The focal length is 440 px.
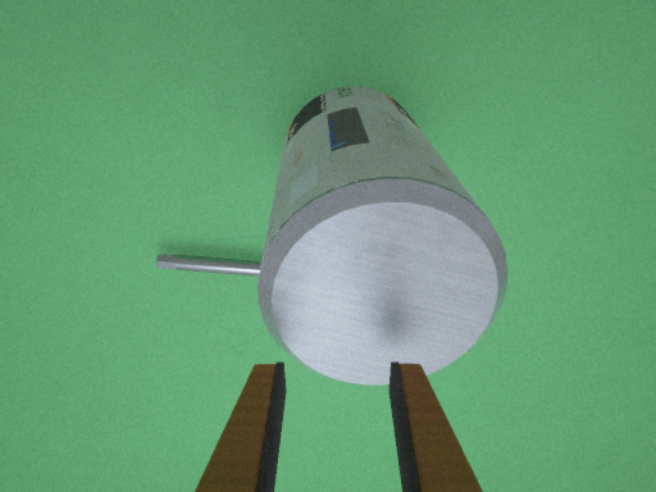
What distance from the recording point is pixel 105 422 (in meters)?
0.312

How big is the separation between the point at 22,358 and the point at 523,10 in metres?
0.338

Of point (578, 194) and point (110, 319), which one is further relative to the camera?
point (110, 319)

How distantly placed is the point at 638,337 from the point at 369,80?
24.1 cm

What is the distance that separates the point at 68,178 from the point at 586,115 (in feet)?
0.841

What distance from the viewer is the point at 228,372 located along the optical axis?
0.956 ft

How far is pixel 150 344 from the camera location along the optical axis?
0.278 m

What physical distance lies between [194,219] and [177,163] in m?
0.031

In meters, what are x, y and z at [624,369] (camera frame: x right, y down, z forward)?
(0.201, 0.084, 0.300)

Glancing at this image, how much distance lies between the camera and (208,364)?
28.7 centimetres

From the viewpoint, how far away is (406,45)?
0.643 ft

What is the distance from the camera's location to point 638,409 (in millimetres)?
320

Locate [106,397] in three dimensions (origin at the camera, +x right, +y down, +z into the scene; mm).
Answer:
(-149, 103, 300)

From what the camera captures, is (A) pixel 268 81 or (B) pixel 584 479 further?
(B) pixel 584 479

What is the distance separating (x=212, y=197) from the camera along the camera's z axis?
0.230 meters

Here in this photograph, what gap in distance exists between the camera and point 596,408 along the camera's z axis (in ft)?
1.045

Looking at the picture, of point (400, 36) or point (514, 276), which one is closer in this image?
point (400, 36)
